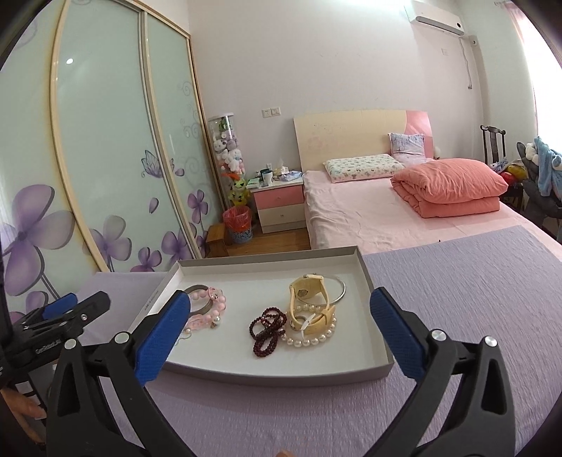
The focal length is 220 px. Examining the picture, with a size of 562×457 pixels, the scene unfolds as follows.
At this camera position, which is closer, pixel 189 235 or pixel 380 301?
pixel 380 301

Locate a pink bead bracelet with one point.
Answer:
(207, 313)

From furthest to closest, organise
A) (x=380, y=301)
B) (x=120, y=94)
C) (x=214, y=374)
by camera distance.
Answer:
(x=120, y=94)
(x=214, y=374)
(x=380, y=301)

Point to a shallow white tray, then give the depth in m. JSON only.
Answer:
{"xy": [281, 378], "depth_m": 0.161}

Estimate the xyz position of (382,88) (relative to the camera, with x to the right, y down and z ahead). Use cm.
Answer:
(103.6, -142.1, 168.5)

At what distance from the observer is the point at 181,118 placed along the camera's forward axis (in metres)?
1.517

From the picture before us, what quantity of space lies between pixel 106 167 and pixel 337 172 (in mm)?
1571

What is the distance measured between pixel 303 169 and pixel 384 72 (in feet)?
4.596

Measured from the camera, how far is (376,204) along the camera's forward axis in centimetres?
122.4

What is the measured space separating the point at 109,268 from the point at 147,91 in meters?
1.140

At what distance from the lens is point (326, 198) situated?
1430mm

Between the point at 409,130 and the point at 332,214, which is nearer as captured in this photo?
the point at 332,214

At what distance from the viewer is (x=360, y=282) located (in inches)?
11.41

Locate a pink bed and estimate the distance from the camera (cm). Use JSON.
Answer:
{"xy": [386, 214], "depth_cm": 108.8}

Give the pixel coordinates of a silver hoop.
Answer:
(339,292)

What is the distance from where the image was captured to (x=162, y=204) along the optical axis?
4.144 ft

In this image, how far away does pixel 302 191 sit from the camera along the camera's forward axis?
1.883m

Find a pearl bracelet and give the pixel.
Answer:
(308, 341)

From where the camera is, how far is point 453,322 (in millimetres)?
186

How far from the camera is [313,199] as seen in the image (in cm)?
146.9

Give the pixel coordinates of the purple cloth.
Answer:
(474, 281)

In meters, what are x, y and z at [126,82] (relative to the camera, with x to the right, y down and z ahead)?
(-0.931, -0.876, 0.829)

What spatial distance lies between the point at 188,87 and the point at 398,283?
219.1 centimetres
